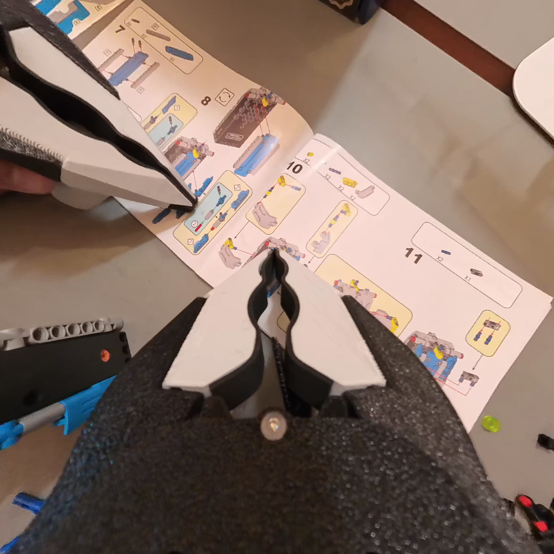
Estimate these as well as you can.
1. How much distance separates the camera from the spot at pixel column 546, row 327 in cm?
14.4
2. Which one's nearer, the spot at pixel column 78, row 531 or the spot at pixel column 496, row 9?
spot at pixel column 78, row 531
3. Which lies at a shorter distance from the camera: the spot at pixel column 11, row 149 or the spot at pixel column 110, row 313?
spot at pixel column 11, row 149
